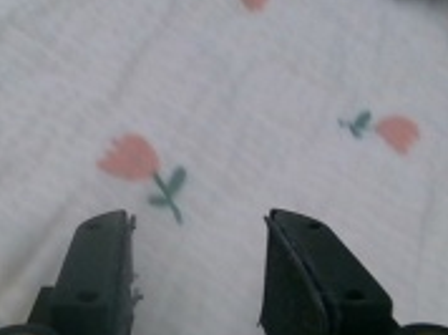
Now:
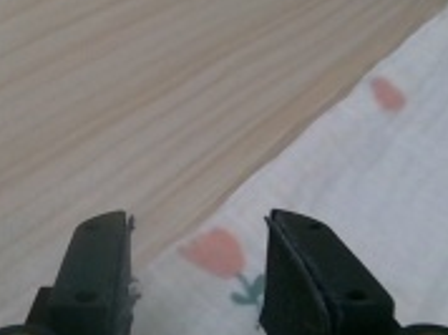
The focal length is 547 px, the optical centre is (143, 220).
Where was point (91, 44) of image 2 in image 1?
out of view
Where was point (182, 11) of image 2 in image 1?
out of view
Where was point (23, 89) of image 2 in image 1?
out of view
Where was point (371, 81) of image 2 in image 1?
out of view
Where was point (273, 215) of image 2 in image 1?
on the gripper
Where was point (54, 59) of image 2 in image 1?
out of view
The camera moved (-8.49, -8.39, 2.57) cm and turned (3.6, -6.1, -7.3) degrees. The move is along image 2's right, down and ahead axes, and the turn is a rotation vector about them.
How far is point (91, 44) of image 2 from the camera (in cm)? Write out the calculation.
Same point in image 1: out of view, so can't triangulate
Depth by eye: about 17.7 cm
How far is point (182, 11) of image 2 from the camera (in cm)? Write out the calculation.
Same point in image 1: out of view, so can't triangulate
Depth by eye: about 19.7 cm
